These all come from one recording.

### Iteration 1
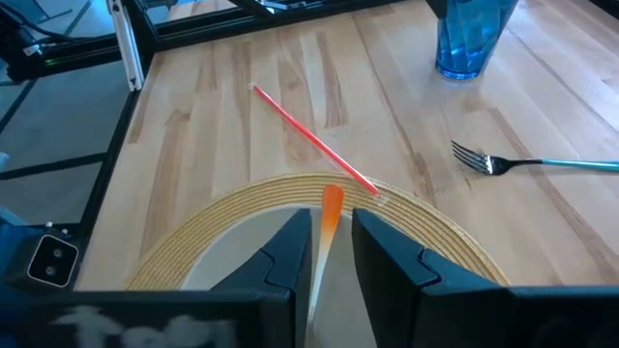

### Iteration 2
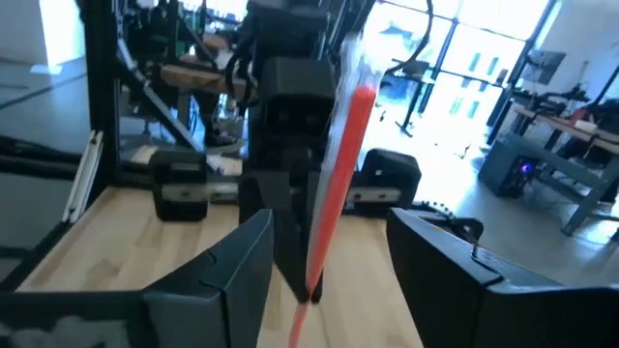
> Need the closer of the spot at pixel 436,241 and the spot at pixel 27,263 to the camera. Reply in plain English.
Looking at the spot at pixel 436,241 and the spot at pixel 27,263, what sits nearer the lens is the spot at pixel 436,241.
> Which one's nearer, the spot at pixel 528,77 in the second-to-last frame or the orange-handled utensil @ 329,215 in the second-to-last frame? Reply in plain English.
In the comparison between the spot at pixel 528,77 in the second-to-last frame and the orange-handled utensil @ 329,215 in the second-to-last frame, the closer to the camera is the orange-handled utensil @ 329,215 in the second-to-last frame.
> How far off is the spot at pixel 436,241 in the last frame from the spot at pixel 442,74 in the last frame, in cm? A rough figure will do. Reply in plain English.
The actual distance between the spot at pixel 442,74 in the last frame and the spot at pixel 436,241 in the last frame is close to 518 cm.
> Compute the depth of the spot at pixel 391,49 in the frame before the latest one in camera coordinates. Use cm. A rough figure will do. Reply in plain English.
Relative to the camera, the spot at pixel 391,49 in the frame before the latest one sits at a depth of 48 cm.
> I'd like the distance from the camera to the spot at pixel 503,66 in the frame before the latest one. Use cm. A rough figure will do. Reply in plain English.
The spot at pixel 503,66 in the frame before the latest one has a depth from the camera of 42 cm.
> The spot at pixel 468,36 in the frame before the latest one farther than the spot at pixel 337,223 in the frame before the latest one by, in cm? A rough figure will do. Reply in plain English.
The range offset of the spot at pixel 468,36 in the frame before the latest one beyond the spot at pixel 337,223 in the frame before the latest one is 12 cm.
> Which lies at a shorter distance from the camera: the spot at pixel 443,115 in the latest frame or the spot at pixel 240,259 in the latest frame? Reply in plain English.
For the spot at pixel 443,115 in the latest frame versus the spot at pixel 240,259 in the latest frame, closer to the camera is the spot at pixel 240,259 in the latest frame.
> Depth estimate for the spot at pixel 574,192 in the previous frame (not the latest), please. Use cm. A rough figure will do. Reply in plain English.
The depth at the spot at pixel 574,192 in the previous frame (not the latest) is 30 cm.
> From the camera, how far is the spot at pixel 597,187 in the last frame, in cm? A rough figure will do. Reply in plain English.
Measured from the camera, the spot at pixel 597,187 in the last frame is 268 cm away.
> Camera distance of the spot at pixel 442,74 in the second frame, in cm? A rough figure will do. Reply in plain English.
In camera coordinates, the spot at pixel 442,74 in the second frame has a depth of 465 cm.
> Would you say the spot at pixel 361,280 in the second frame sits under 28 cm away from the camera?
nope
